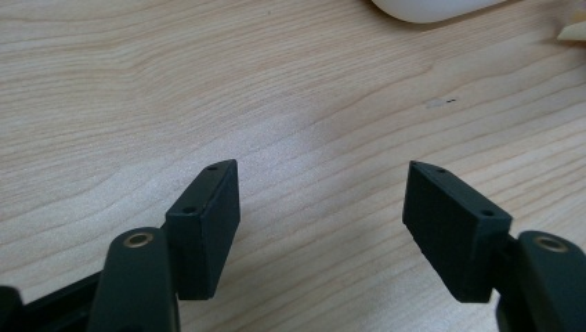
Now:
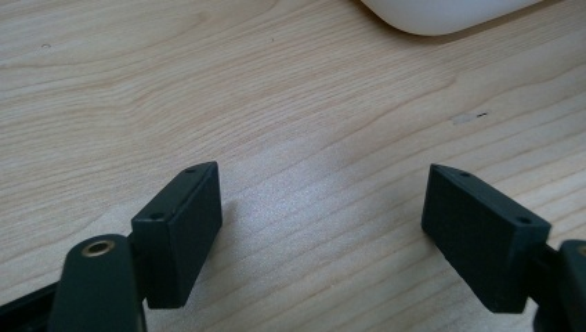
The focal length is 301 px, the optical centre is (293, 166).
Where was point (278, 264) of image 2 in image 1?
[273, 221]
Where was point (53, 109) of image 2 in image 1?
[52, 69]
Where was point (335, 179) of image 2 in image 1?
[323, 150]
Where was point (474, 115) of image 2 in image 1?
[444, 101]
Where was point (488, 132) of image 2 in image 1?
[454, 116]
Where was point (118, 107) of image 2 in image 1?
[119, 70]
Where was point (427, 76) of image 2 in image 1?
[408, 61]
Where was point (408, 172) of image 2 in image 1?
[385, 148]
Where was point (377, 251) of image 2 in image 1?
[355, 212]
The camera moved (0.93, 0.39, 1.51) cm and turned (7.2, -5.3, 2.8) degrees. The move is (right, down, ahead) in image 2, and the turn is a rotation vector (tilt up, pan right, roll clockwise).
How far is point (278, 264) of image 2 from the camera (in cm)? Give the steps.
In image 1: (273, 221)
Lens distortion: small
With the camera's turn undone = (273, 221) rotated by (-7.2, 5.3, -2.8) degrees = (304, 261)
Shift in x = 304 - 278 = 26 px
Pixels from centre = 304 - 293 = 11 px
Depth = (focal length × move right - pixels from centre × move ahead) / shift = (301 × 0.93 - 11 × 1.51) / 26 = (279.93 - 16.61) / 26 = 263.32 / 26 = 10.1 cm
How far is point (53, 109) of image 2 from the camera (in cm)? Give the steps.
In image 1: (52, 69)
Lens distortion: small
With the camera's turn undone = (52, 69) rotated by (-7.2, 5.3, -2.8) degrees = (97, 124)
Shift in x = 97 - 53 = 44 px
Pixels from centre = 97 - 293 = -196 px
Depth = (focal length × move right - pixels from centre × move ahead) / shift = (301 × 0.93 - (-196) × 1.51) / 44 = (279.93 - (-295.96)) / 44 = 575.89 / 44 = 13.1 cm
